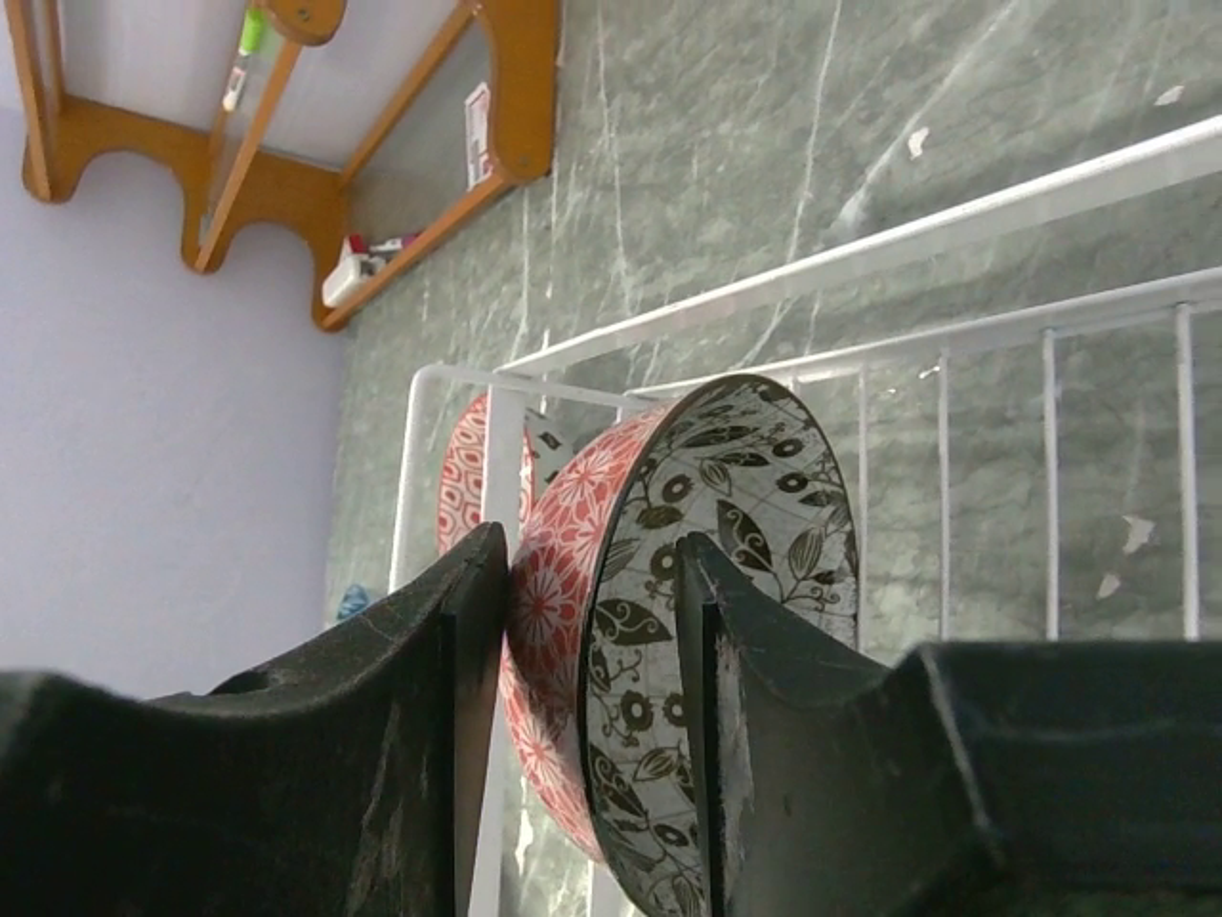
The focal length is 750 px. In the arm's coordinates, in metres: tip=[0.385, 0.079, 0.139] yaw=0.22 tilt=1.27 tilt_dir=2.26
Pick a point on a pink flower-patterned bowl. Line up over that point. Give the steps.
Pink flower-patterned bowl: at (732, 463)
Where the gripper would land: (811, 543)
Offset right in the image ≈ -0.010 m
Offset up in the image ≈ 0.020 m
Image right, in the arm's axes = (cos(yaw), sin(yaw)) = (cos(0.22), sin(0.22)) = (0.976, 0.218)
Image up, in the arm's axes = (-sin(yaw), cos(yaw)) = (-0.218, 0.976)
Move = offset right × image right + offset up × image up = -0.010 × (0.976, 0.218) + 0.020 × (-0.218, 0.976) = (-0.014, 0.017) m
Target = tip + move = (0.385, 0.079) + (-0.014, 0.017) = (0.371, 0.096) m
Length of the move = √((-0.014)² + 0.017²) = 0.022 m
Lined up before moving (within 0.02 m)? 0.022 ≥ 0.02, so no
